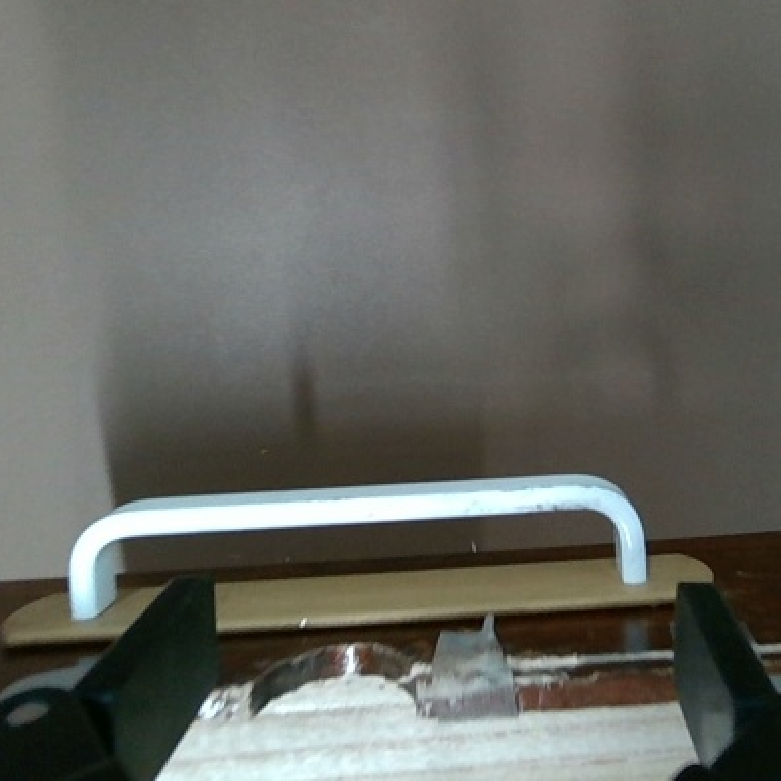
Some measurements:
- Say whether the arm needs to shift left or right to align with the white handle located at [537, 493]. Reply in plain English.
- Relative to my fingers, the white handle located at [537, 493] is on my right.
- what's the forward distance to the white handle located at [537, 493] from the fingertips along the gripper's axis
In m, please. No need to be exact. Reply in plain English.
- To be level with the white handle located at [537, 493], the gripper must still advance 0.06 m.
